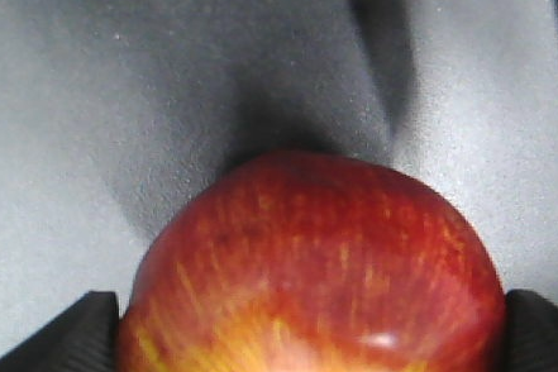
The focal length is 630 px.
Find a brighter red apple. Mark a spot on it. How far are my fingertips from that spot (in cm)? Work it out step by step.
Where the fingertips would meet: pixel (310, 337), depth ≈ 12.0 cm
Brighter red apple: pixel (309, 334), depth ≈ 9.3 cm
Ahead = object depth - fingertip depth = 9.3 - 12.0 = -2.7 cm
Right of the fingertips ≈ 0.0 cm
Down from the fingertips ≈ -0.7 cm
Total distance = sqrt(ahead^2 + right^2 + down^2) = sqrt((-2.7)^2 + 0.0^2 + (-0.7)^2) = 2.8 cm
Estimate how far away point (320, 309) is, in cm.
9.3
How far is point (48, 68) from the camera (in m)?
0.142
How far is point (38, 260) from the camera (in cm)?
16.4
